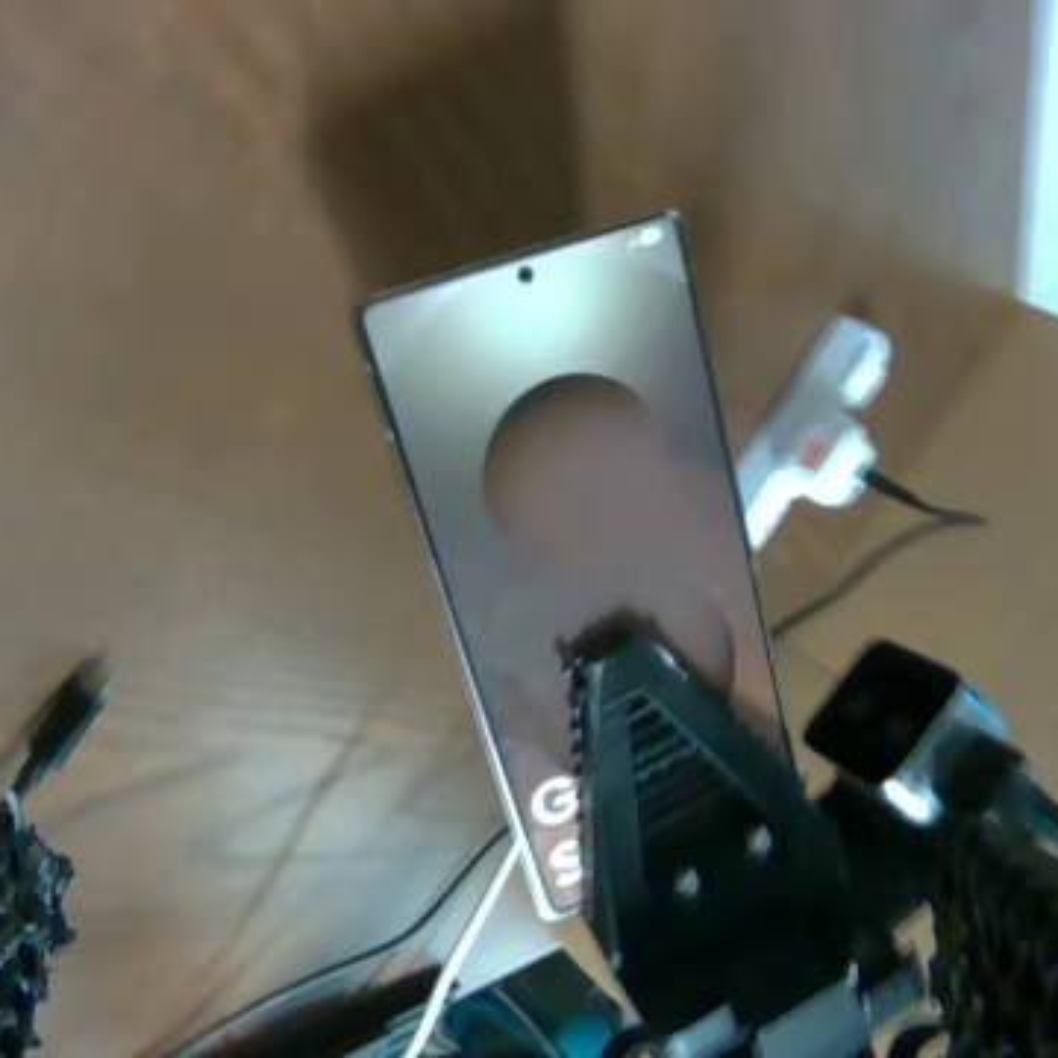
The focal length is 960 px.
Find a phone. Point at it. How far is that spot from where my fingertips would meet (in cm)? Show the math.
Where the fingertips would meet: pixel (505, 867), depth ≈ 9.5 cm
Phone: pixel (539, 357), depth ≈ 20.5 cm
Ahead = object depth - fingertip depth = 20.5 - 9.5 = 11.0 cm
Right of the fingertips ≈ 0.6 cm
Down from the fingertips ≈ -7.1 cm
Straight-line distance = √(ahead² + right² + down²) = √(11.0² + 0.6² + (-7.1)²) = 13.1 cm
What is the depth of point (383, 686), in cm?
41.1
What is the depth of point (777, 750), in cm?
24.2
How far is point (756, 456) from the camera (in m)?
0.58
